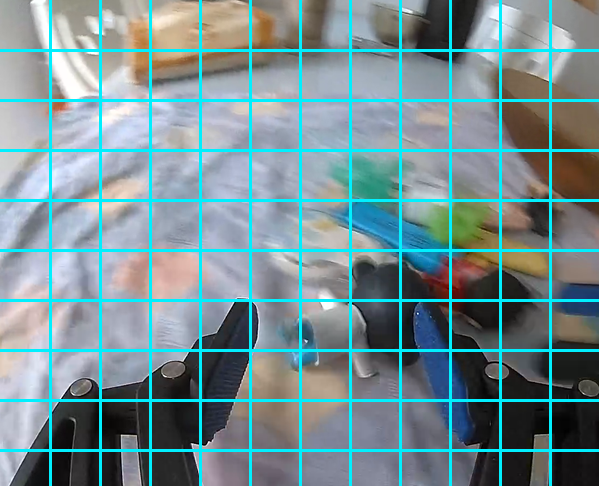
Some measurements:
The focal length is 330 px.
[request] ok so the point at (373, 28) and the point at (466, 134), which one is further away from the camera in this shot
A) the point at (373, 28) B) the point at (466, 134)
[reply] A
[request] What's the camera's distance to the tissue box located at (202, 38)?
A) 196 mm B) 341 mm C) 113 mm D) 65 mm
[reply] B
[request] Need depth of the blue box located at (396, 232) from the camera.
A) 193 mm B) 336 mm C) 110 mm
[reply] A
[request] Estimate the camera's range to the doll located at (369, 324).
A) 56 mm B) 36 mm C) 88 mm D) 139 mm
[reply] D
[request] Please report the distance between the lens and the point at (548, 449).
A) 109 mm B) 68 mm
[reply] A
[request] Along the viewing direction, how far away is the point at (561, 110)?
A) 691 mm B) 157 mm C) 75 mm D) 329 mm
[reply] D
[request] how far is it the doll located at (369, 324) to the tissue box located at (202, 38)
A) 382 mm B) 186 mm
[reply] A
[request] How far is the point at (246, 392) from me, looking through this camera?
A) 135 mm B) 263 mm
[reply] A
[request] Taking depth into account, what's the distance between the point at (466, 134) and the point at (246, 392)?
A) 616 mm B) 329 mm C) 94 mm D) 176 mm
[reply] B
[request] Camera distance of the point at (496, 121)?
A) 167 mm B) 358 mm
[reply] B
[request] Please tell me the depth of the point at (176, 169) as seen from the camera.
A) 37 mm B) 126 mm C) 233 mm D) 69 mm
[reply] C
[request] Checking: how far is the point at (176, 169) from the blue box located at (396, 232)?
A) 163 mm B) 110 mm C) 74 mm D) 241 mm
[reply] A
